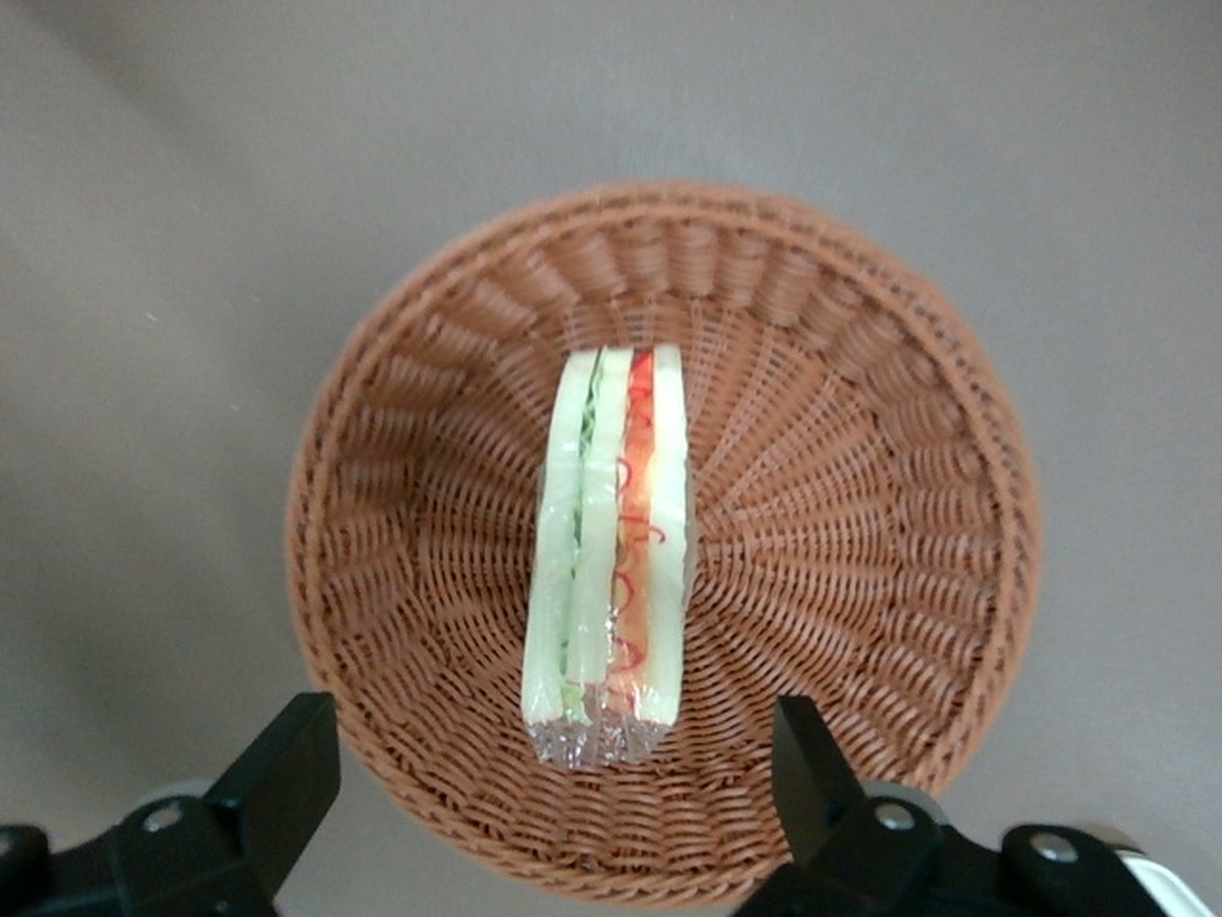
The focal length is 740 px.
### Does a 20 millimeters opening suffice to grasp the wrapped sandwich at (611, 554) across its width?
No.

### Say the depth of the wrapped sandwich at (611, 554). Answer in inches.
Approximately 9.4 inches.

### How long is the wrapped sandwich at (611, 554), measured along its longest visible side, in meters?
I make the wrapped sandwich at (611, 554) about 0.151 meters.

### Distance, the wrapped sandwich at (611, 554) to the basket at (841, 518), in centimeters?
roughly 12.8 centimeters

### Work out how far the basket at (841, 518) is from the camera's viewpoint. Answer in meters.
Estimated at 0.319 meters.

